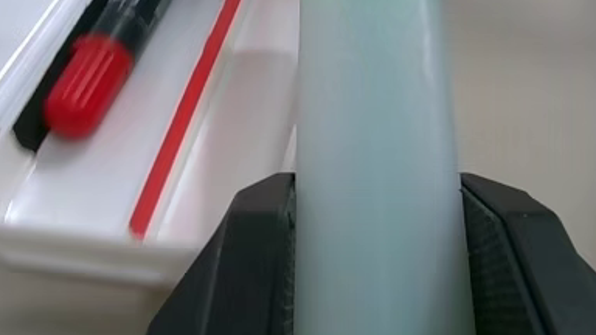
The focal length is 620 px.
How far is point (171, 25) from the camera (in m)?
0.22
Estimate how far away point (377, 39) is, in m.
0.10
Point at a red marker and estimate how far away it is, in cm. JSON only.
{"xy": [107, 51], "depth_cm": 19.3}
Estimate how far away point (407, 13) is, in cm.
10.1
